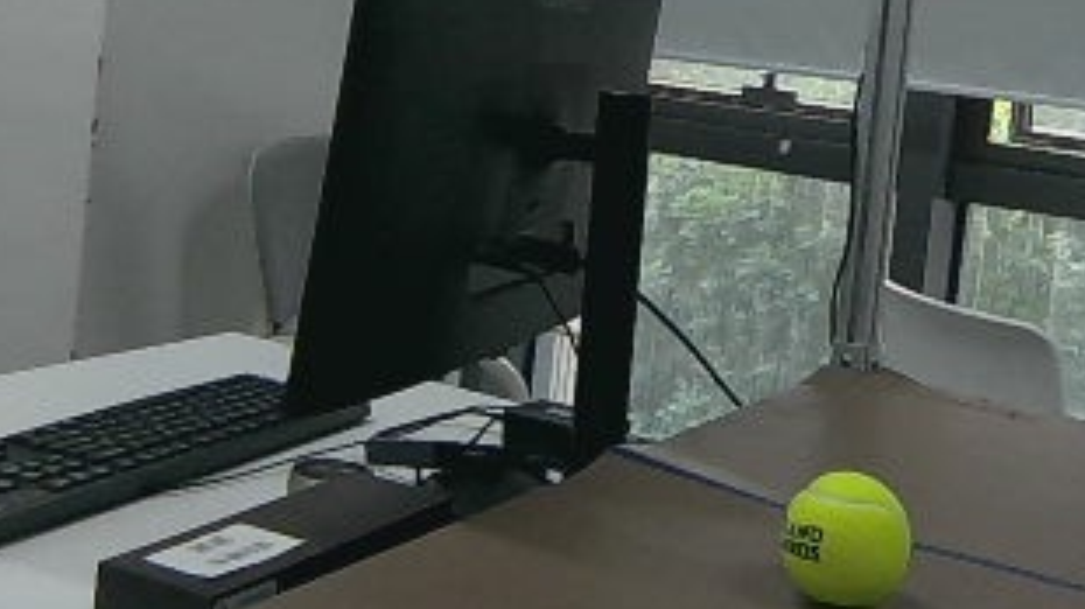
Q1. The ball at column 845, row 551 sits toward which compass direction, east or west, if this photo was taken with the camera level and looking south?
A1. west

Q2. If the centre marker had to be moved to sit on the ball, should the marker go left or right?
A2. right

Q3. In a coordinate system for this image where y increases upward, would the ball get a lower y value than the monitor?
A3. yes

